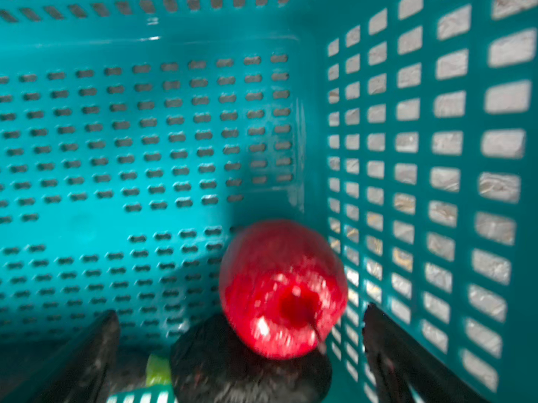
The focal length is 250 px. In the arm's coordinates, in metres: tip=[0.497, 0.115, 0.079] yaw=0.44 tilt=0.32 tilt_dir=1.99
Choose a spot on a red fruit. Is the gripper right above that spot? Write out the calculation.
Red fruit: pixel (282, 289)
Going straight down, the gripper lands at: (239, 300)
Gap right in the image ≈ 0.018 m
Gap up in the image ≈ 0.006 m
Image right, in the arm's axes = (cos(yaw), sin(yaw)) = (cos(0.44), sin(0.44)) = (0.905, 0.426)
Image up, in the arm's axes = (-sin(yaw), cos(yaw)) = (-0.426, 0.905)
Move = gap right × image right + gap up × image up = 0.018 × (0.905, 0.426) + 0.006 × (-0.426, 0.905) = (0.014, 0.013) m
Target = tip + move = (0.497, 0.115) + (0.014, 0.013) = (0.511, 0.128) m
Distance to move = √(0.014² + 0.013²) = 0.019 m
Lined up (within 0.02 m)? 0.019 < 0.02, so yes
